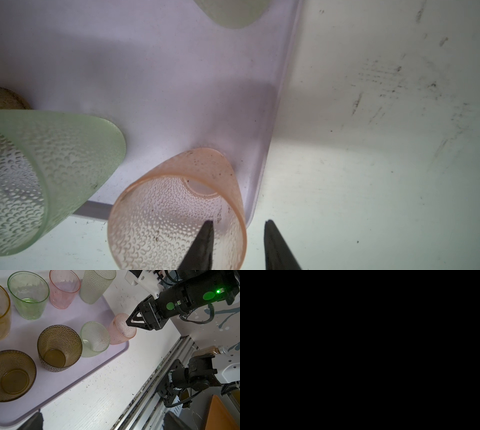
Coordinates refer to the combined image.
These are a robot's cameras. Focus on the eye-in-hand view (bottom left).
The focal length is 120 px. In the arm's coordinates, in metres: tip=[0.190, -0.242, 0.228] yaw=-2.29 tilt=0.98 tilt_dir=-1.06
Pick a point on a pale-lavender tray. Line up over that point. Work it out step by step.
Pale-lavender tray: pixel (46, 384)
Going straight down, the gripper lands at: (56, 412)
Offset right in the image ≈ -0.030 m
Offset up in the image ≈ 0.053 m
Image right, in the arm's axes = (cos(yaw), sin(yaw)) = (cos(-2.29), sin(-2.29)) = (-0.659, -0.752)
Image up, in the arm's axes = (-sin(yaw), cos(yaw)) = (0.752, -0.659)
Move = offset right × image right + offset up × image up = -0.030 × (-0.659, -0.752) + 0.053 × (0.752, -0.659) = (0.060, -0.012) m
Target = tip + move = (0.190, -0.242) + (0.060, -0.012) = (0.250, -0.254) m
Length of the move = √(0.060² + (-0.012)²) = 0.061 m
Lined up before the move (within 0.02 m)? 0.061 ≥ 0.02, so no
